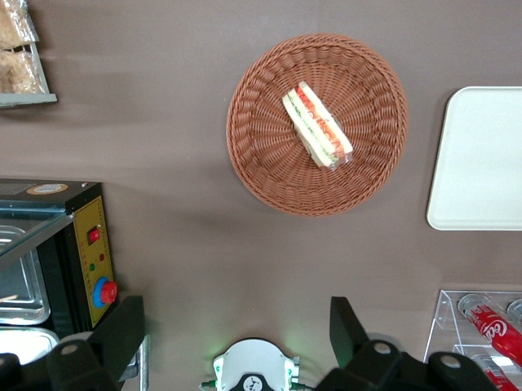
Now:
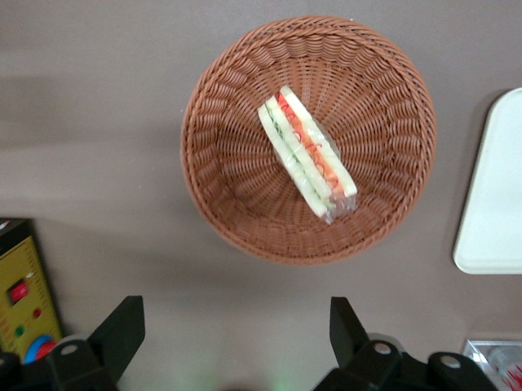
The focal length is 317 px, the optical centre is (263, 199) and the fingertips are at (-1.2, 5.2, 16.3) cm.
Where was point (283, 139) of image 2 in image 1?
[301, 117]
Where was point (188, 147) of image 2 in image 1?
[232, 123]
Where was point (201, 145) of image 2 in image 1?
[240, 123]
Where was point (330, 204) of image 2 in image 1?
[335, 158]
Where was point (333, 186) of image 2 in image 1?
[336, 146]
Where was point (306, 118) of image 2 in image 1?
[317, 102]
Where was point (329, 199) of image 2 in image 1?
[333, 155]
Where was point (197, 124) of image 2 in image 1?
[239, 107]
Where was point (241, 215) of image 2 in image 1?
[265, 178]
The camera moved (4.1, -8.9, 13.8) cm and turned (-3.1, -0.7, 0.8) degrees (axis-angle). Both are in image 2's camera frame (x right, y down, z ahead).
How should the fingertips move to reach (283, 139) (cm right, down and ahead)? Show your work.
Match in image 1: (301, 117)
Lens distortion: small
Without the rotation = (301, 117) rotated by (3.1, 0.7, -0.8) degrees = (304, 98)
Parallax in y = 98 - 139 = -41 px
Pixels from centre = 98 - 199 = -101 px
Depth = (focal length * move down - pixels from centre * move ahead) / parallax = (317 * (-8.9) - (-101) * 13.8) / (-41) = (-2821.3 - (-1393.8)) / (-41) = -1427.5 / (-41) = 34.8 cm
Right of the camera = (x - centre x) * depth / focal length = (283 - 263) * 34.8 / 317 = 2.2 cm
Down from the camera = (y - centre y) * depth / focal length = (139 - 199) * 34.8 / 317 = -6.6 cm
Offset = (right, down, depth) - fingertips = (2.2, -6.6, 34.8) - (-1.2, 5.2, 16.3) = (3.4, -11.8, 18.5) cm
Between the fingers? no
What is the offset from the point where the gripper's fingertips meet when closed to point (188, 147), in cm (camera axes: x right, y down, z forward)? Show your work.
Match in image 1: (232, 123)
Lens distortion: small
Without the rotation = (232, 123) rotated by (3.1, 0.7, -0.8) degrees = (234, 105)
Parallax in x = 234 - 188 = 46 px
Pixels from centre = 234 - 263 = -29 px
Depth = (focal length * move right - pixels from centre * move ahead) / parallax = (317 * 4.1 - (-29) * 13.8) / 46 = (1299.7 - (-400.2)) / 46 = 1699.9 / 46 = 37.0 cm
Right of the camera = (x - centre x) * depth / focal length = (188 - 263) * 37.0 / 317 = -8.8 cm
Down from the camera = (y - centre y) * depth / focal length = (147 - 199) * 37.0 / 317 = -6.1 cm
Offset = (right, down, depth) - fingertips = (-8.8, -6.1, 37.0) - (-1.2, 5.2, 16.3) = (-7.6, -11.3, 20.7) cm
Between the fingers? no
